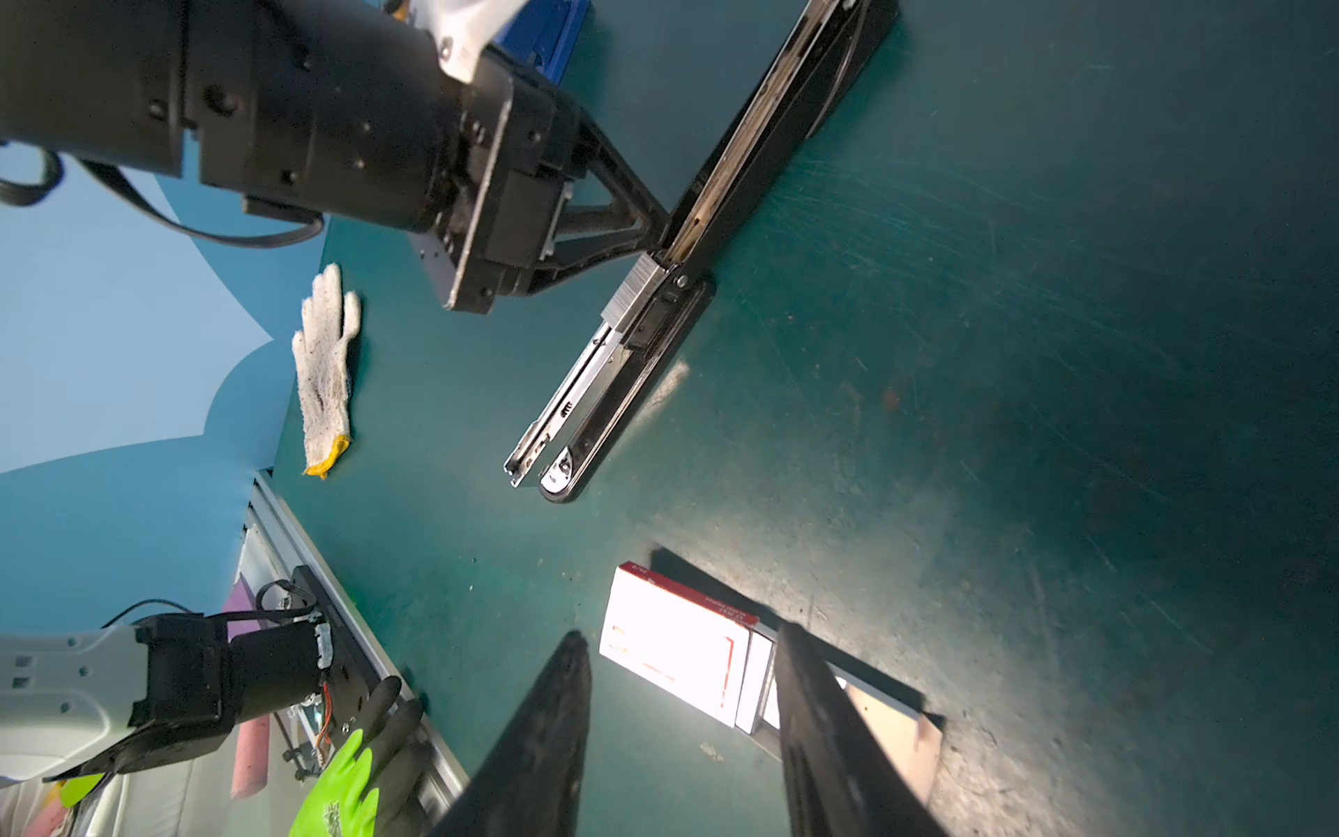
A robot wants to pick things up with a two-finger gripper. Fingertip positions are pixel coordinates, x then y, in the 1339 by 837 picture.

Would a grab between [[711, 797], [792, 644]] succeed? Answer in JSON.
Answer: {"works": false, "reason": "slips"}

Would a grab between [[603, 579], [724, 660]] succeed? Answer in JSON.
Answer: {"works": false, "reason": "finger_hits_object"}

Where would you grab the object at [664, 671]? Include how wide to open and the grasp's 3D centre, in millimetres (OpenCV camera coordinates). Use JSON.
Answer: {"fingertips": [[683, 711], [717, 571]], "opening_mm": 61, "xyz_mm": [12, 108, 210]}

